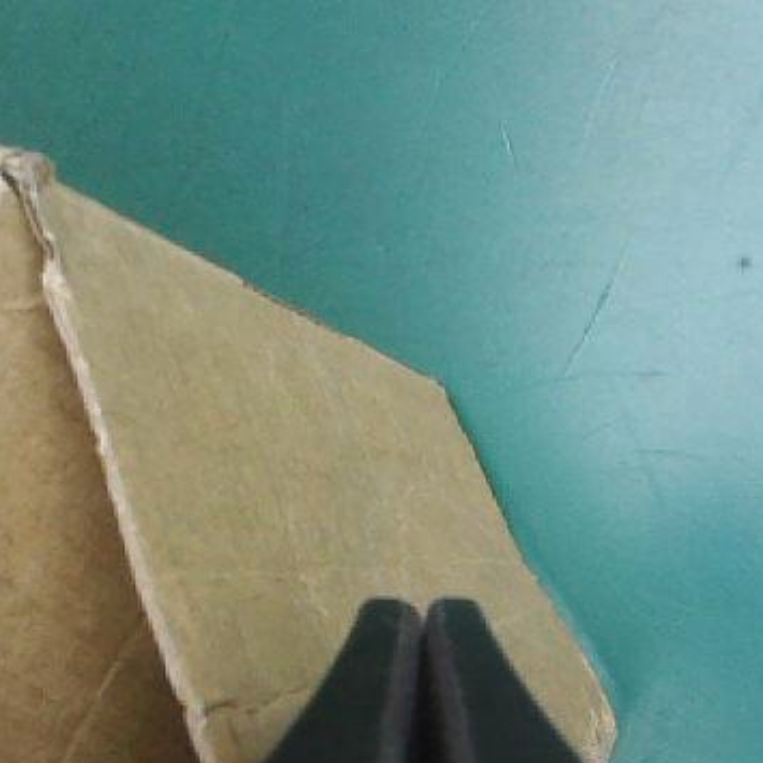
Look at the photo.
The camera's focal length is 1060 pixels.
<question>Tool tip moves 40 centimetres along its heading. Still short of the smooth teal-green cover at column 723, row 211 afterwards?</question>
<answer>nope</answer>
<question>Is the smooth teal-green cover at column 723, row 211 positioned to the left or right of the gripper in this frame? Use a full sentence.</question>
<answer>Relative to my fingers, the smooth teal-green cover at column 723, row 211 is on my right.</answer>
